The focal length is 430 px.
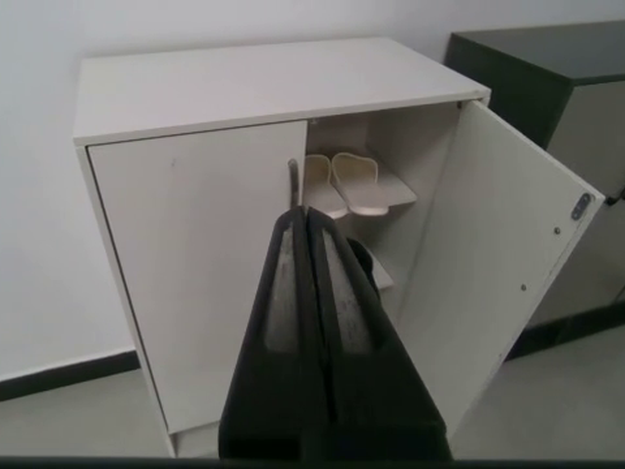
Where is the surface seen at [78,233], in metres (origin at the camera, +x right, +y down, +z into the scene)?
(-0.466, -0.002, 0.806)

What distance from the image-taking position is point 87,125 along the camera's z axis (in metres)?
0.43

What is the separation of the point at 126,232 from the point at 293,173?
0.727 ft

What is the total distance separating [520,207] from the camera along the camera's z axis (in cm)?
60.3

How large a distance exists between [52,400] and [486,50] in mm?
1237

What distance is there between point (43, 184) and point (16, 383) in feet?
1.88

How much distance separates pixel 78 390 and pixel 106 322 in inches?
8.60

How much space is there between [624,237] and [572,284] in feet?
0.52

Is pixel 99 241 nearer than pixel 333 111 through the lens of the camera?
No

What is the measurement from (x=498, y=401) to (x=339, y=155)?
85.5 centimetres

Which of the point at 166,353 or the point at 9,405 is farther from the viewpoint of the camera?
the point at 9,405

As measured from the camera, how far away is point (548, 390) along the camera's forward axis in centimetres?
125.2

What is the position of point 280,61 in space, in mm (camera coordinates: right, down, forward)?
(-48, -257, 633)

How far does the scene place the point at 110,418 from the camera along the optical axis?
39.15 inches

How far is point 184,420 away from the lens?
826mm

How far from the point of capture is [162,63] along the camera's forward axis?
2.002ft

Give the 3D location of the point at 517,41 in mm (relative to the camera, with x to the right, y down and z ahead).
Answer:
(374, -356, 821)

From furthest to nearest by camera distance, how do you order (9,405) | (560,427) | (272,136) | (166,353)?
(560,427) > (9,405) > (166,353) > (272,136)

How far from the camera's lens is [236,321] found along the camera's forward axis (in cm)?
69.7

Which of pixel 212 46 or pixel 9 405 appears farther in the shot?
pixel 9 405

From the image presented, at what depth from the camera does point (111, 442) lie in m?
0.96

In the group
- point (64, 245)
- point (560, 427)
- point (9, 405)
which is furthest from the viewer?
point (560, 427)

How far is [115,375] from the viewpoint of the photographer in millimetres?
1069
